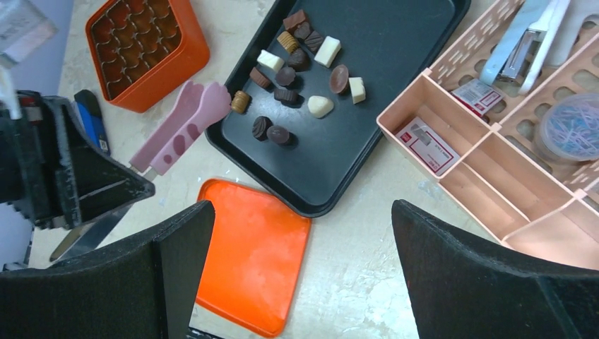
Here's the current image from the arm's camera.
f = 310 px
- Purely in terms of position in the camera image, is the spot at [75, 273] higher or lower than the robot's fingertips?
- The spot at [75, 273] is lower in the camera image.
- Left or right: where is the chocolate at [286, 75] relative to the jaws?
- Relative to my fingers, the chocolate at [286, 75] is on my left.
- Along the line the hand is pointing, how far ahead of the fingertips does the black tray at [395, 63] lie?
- The black tray at [395, 63] lies ahead of the gripper tips, along the gripper axis, by 27.3 cm.
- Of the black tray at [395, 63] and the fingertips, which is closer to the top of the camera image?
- The black tray at [395, 63] is closer to the top edge than the fingertips.
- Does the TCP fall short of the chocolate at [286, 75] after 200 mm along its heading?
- yep
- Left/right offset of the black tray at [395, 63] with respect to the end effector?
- The TCP must translate sideways to align with the black tray at [395, 63], by 11.8 cm right.
